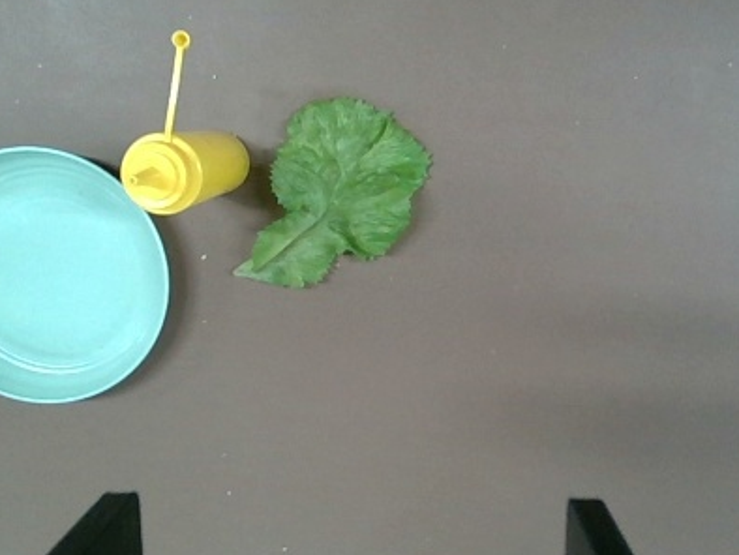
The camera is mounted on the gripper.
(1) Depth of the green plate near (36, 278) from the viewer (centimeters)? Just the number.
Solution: 57.8
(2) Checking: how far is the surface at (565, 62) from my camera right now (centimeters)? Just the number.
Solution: 53.2
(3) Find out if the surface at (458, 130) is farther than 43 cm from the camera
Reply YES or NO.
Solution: YES.
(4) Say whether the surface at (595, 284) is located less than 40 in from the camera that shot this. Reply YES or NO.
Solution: YES.
